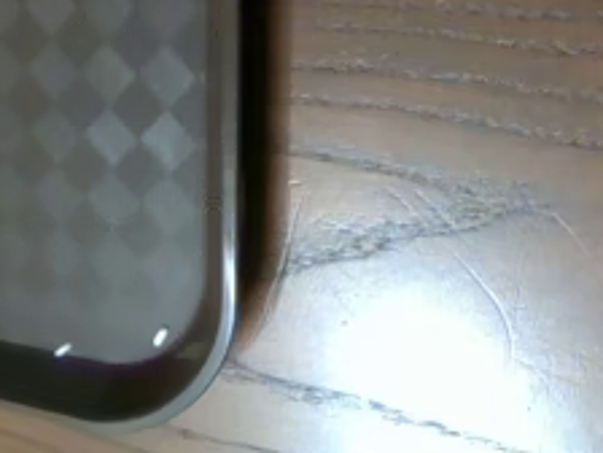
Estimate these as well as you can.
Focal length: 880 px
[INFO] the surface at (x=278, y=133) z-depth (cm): 22.2
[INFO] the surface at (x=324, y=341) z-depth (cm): 23.5
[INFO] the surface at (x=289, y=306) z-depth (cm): 23.5
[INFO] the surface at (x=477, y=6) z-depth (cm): 19.9
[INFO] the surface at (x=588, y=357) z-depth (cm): 21.3
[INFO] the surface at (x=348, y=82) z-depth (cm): 21.3
